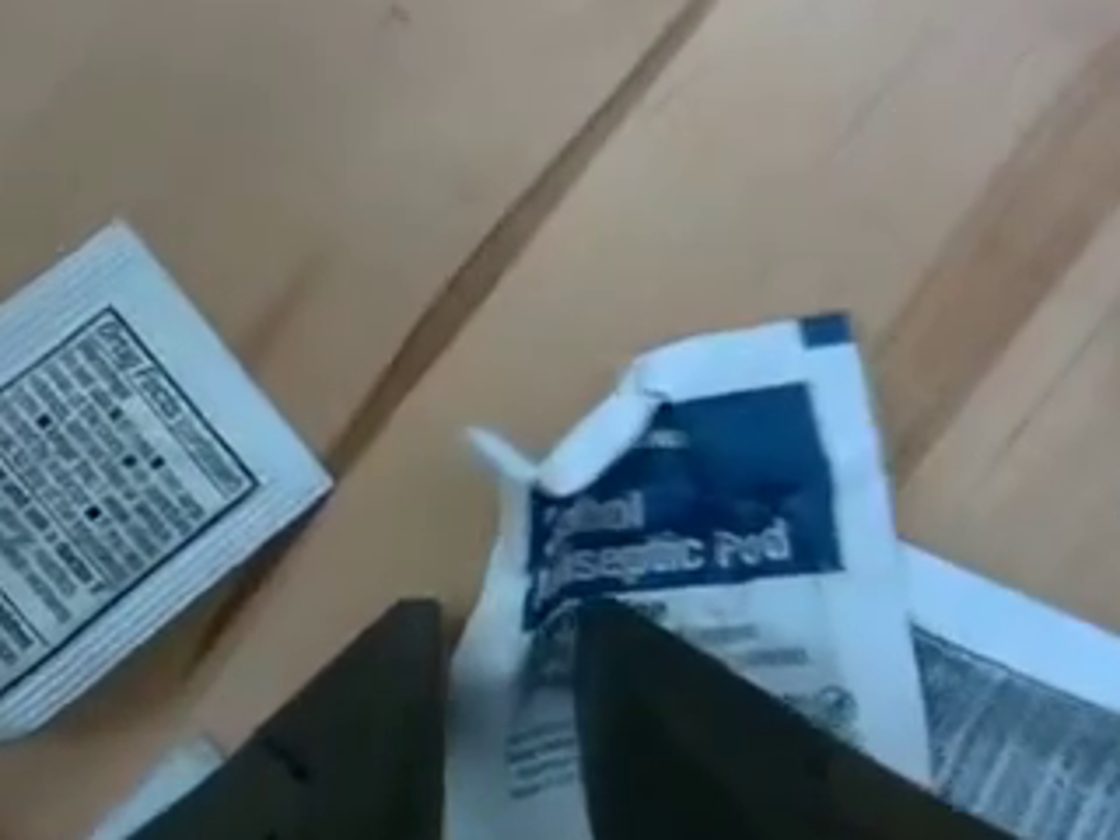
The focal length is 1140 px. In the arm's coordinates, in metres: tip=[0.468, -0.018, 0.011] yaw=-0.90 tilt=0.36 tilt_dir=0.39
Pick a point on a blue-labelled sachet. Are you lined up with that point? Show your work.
Blue-labelled sachet: pixel (691, 607)
Going straight down, the gripper lands at: (506, 642)
Error right in the image ≈ 0.016 m
Error up in the image ≈ 0.004 m
Image right, in the arm's axes = (cos(yaw), sin(yaw)) = (cos(-0.90), sin(-0.90)) = (0.622, -0.783)
Image up, in the arm's axes = (-sin(yaw), cos(yaw)) = (0.783, 0.622)
Move = error right · image right + error up · image up = 0.016 · (0.622, -0.783) + 0.004 · (0.783, 0.622) = (0.013, -0.010) m
New position = tip + move = (0.468, -0.018) + (0.013, -0.010) = (0.481, -0.028) m
Length of the move = √(0.013² + (-0.010)²) = 0.016 m
Lined up (within 0.02 m)? 0.016 < 0.02, so yes
